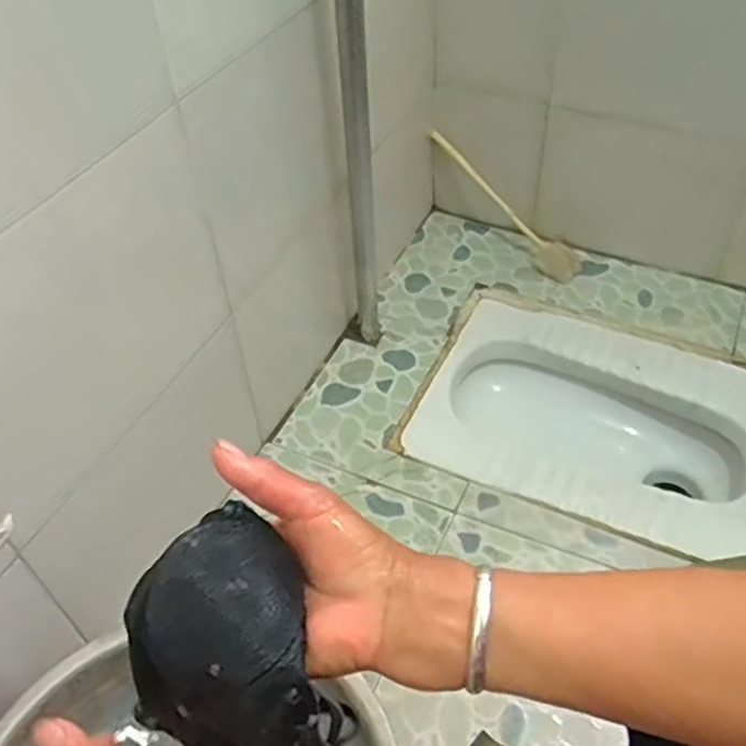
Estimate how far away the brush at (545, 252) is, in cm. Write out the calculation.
Opposite edges: (429, 137), (579, 269)
Physical size across the view ≈ 35.4 cm
Size in the image = √((579 − 429)² + (269 − 137)²) = 200 px
Focal length ≈ 730 px
Distance = focal length × physical size / size in the image = 730 × 35.4 / 200 = 129.2 cm
